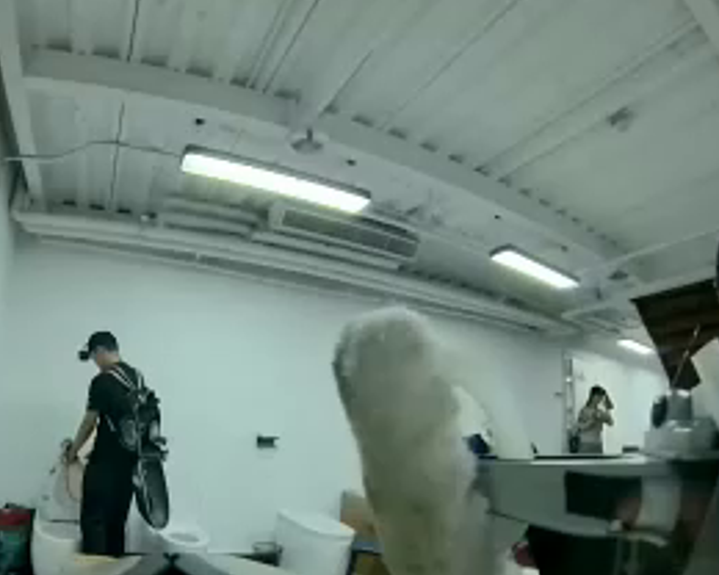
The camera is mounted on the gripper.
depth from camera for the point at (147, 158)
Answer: 2641 mm
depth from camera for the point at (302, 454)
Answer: 3554 mm
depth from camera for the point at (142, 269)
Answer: 3131 mm
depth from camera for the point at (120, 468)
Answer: 1939 mm
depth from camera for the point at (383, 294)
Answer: 4607 mm
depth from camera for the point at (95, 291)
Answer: 2833 mm
